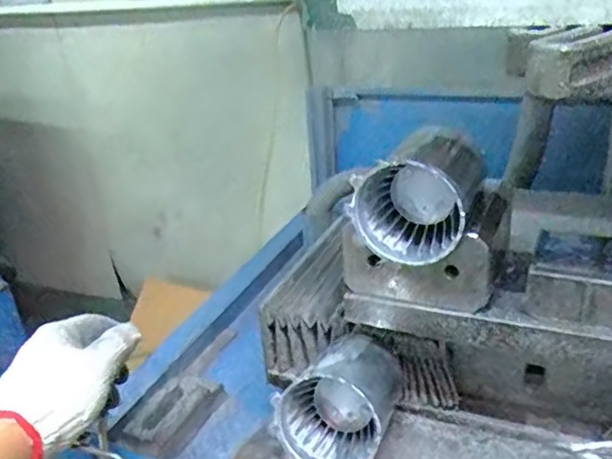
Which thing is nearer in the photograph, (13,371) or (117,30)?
(13,371)

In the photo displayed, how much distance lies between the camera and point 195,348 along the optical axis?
92.9 cm

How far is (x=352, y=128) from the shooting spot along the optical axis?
126.5 cm

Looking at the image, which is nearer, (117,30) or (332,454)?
(332,454)

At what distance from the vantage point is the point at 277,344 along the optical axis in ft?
2.18

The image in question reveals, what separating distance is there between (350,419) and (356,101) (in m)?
0.81

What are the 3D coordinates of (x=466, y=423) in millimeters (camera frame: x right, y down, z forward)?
(161, 194, 604)

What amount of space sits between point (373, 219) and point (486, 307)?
0.12m

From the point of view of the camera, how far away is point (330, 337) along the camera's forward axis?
63.8cm

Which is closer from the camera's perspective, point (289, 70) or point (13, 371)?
point (13, 371)

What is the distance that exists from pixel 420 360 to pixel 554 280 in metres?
0.17

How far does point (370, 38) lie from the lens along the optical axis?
150.0cm

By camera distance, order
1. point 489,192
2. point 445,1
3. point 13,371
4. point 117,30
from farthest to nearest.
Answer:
point 117,30 → point 489,192 → point 13,371 → point 445,1

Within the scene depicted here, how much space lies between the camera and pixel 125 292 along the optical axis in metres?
2.17

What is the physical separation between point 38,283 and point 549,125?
180.9 cm

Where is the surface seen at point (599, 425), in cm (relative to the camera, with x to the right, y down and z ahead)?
(27.6, 18.4, 56.7)

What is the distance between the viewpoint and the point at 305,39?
1.41 meters

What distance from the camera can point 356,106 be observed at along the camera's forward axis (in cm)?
124.8

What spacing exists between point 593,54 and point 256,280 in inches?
30.69

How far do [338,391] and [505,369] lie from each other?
0.17 m

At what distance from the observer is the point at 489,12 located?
37.0 cm

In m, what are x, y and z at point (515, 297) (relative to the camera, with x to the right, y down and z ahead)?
(0.184, 0.060, 0.533)

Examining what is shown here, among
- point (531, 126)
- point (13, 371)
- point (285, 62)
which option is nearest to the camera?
point (13, 371)
